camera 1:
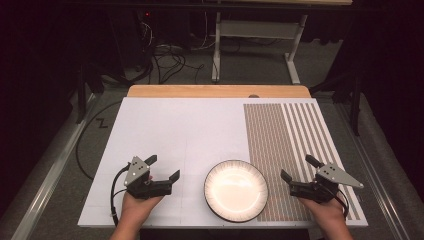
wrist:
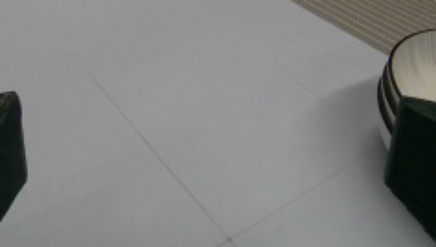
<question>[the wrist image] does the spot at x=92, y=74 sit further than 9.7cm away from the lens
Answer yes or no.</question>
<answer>yes</answer>
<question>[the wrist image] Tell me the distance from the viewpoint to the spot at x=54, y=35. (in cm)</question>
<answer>26.6</answer>
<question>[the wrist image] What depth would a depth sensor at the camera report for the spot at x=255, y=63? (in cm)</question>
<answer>28.6</answer>
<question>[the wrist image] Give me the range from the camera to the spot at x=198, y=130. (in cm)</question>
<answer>22.3</answer>
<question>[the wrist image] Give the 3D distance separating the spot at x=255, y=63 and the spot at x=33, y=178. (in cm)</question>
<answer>17.0</answer>
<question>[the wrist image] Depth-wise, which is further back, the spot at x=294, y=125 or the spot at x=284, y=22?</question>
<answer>spot at x=284, y=22</answer>
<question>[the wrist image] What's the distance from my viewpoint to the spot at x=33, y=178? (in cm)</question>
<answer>17.5</answer>
